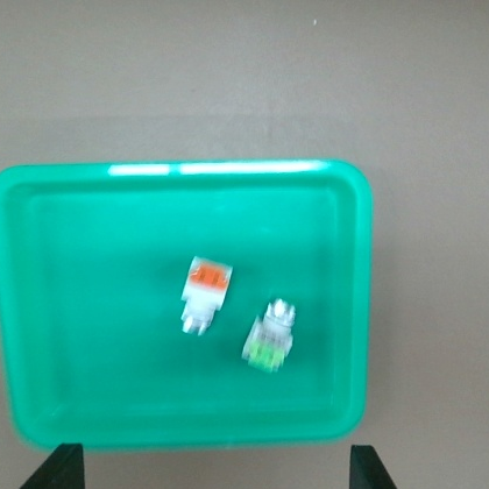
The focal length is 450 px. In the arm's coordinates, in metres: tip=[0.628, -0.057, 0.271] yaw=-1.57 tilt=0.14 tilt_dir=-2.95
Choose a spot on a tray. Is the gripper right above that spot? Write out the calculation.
Tray: pixel (80, 291)
Going straight down, the gripper lands at: (227, 293)
Gap right in the image ≈ -0.138 m
Gap up in the image ≈ -0.002 m
Image right, in the arm's axes = (cos(yaw), sin(yaw)) = (cos(-1.57), sin(-1.57)) = (0.001, -1.000)
Image up, in the arm's axes = (-sin(yaw), cos(yaw)) = (1.000, 0.001)
Move = gap right * image right + gap up * image up = -0.138 * (0.001, -1.000) + (-0.002) * (1.000, 0.001) = (-0.002, 0.138) m
New position = tip + move = (0.628, -0.057) + (-0.002, 0.138) = (0.626, 0.081) m
Length of the move = sqrt((-0.002)^2 + 0.138^2) = 0.138 m
Lined up (within 0.02 m)? 0.138 >= 0.02, so no
